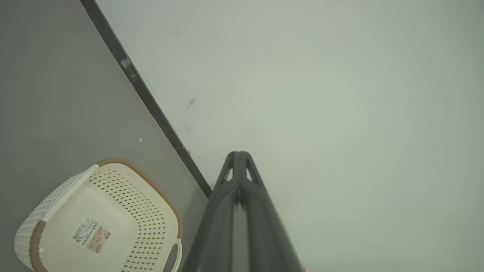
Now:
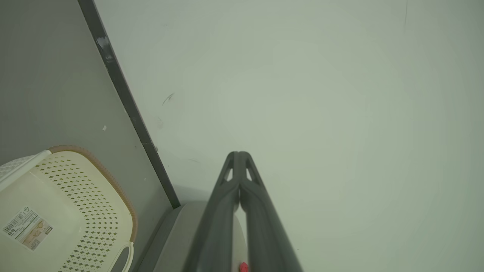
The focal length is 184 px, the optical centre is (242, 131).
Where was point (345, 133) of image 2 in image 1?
[375, 106]
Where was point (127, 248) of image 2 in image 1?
[176, 245]
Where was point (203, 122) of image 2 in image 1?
[227, 120]
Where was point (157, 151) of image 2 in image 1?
[190, 154]
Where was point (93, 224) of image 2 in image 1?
[144, 226]
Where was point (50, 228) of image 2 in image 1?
[109, 233]
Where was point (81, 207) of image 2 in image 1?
[131, 212]
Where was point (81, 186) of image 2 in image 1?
[128, 194]
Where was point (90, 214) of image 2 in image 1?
[140, 217]
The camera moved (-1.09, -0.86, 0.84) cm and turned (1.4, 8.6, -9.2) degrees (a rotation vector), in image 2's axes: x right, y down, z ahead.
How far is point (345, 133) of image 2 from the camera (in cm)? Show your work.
Match in image 1: (375, 106)
Lens distortion: small
Without the rotation = (375, 106) rotated by (-1.4, -8.6, 9.2) degrees = (338, 130)
Parallax in x = 338 − 345 = -7 px, too small to triangulate
Estimated depth ≈ 55.9 cm
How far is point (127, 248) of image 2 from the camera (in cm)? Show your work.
Match in image 1: (176, 245)
Lens distortion: too large to triangulate
Estimated depth ≈ 48.8 cm
